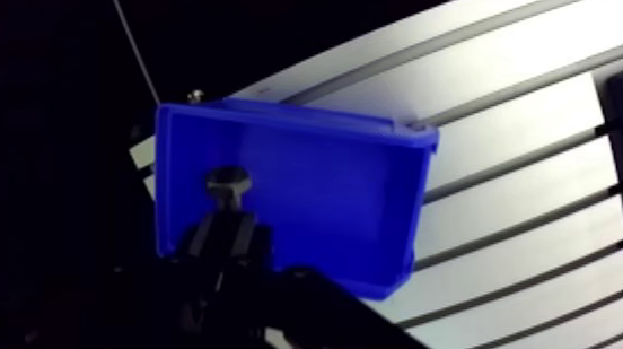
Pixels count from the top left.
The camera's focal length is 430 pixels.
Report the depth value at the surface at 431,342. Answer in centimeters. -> The surface at 431,342 sits about 34.0 cm away.
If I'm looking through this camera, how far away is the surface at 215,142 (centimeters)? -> Its depth is about 31.6 cm.
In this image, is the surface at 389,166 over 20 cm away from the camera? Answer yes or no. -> Yes.
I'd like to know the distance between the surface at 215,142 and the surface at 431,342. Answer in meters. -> Estimated: 0.242 m.
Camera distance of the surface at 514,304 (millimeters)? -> 316 mm or so.
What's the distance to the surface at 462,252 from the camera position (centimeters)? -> It's roughly 31.8 cm from the lens.
